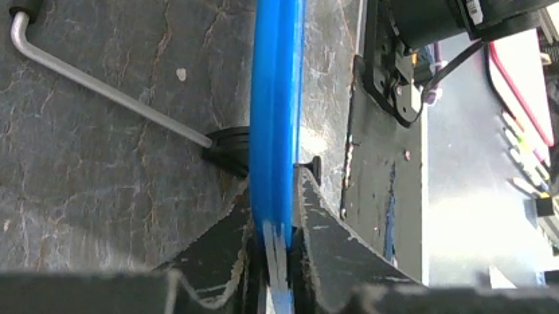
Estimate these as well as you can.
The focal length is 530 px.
From the fingertips, the distance to the blue strip comes to 0.070 m.
